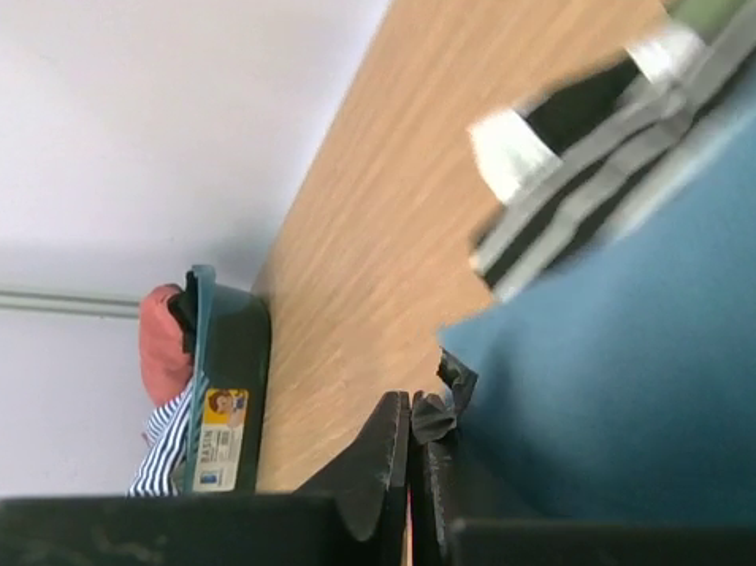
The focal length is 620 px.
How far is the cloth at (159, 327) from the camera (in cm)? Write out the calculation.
True size ≈ 14.2 cm
Opposite edges: (153, 290), (171, 398)
Size in pixels = √((171 - 153)² + (398 - 290)²) = 109 px
Distance = focal length · true size / size in pixels = 620 · 14.2 / 109 = 80.8 cm
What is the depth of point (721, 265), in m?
0.120
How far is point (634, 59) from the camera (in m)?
0.145
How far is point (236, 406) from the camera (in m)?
0.711
